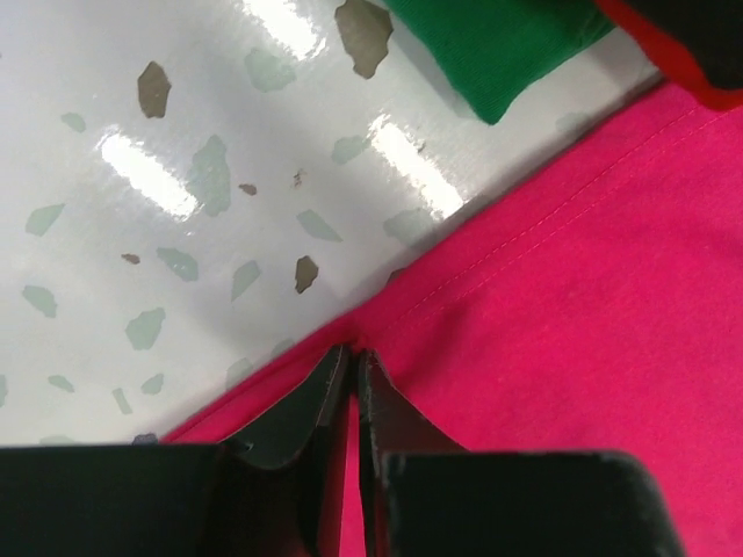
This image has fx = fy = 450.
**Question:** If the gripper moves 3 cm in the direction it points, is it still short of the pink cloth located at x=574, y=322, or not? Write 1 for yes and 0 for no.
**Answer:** 0

